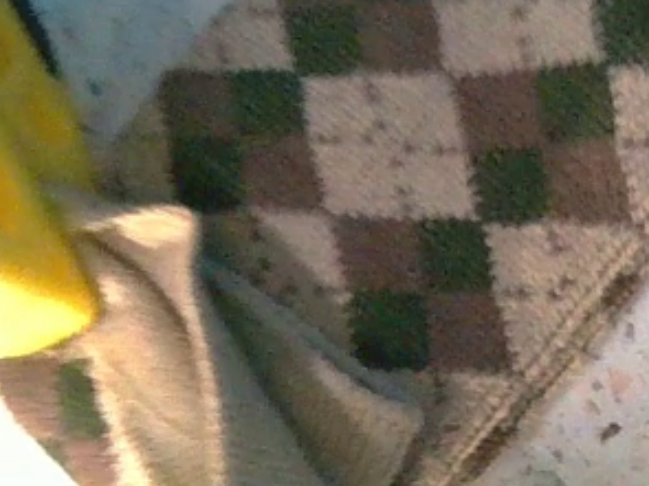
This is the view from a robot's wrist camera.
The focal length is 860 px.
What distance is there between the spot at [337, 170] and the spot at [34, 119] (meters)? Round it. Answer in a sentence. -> The straight-line distance between the spot at [337, 170] and the spot at [34, 119] is 0.05 meters.
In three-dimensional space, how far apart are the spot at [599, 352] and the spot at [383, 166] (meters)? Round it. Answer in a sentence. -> The spot at [599, 352] and the spot at [383, 166] are 0.04 meters apart.
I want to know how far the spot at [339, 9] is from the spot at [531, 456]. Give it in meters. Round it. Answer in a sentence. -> Taking depth into account, the spot at [339, 9] and the spot at [531, 456] are 0.08 meters apart.
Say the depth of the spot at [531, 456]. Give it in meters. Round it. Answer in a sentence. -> Looking through the camera, the spot at [531, 456] is about 0.13 meters away.
